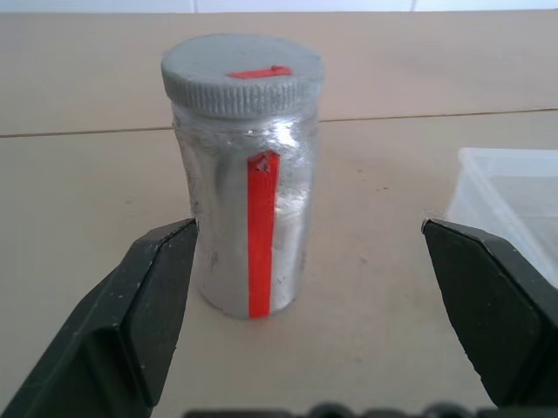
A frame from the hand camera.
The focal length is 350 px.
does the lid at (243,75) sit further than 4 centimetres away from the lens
yes
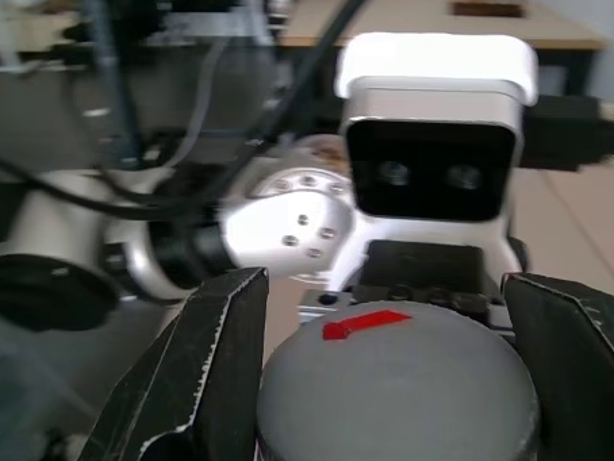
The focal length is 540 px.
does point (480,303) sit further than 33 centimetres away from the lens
no
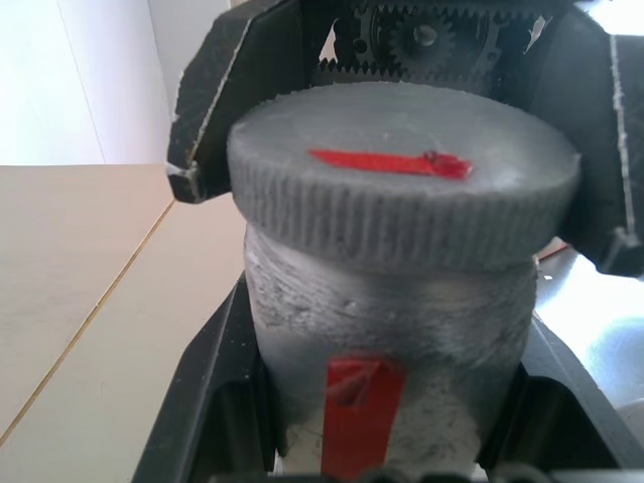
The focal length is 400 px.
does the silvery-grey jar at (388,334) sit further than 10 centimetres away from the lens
no
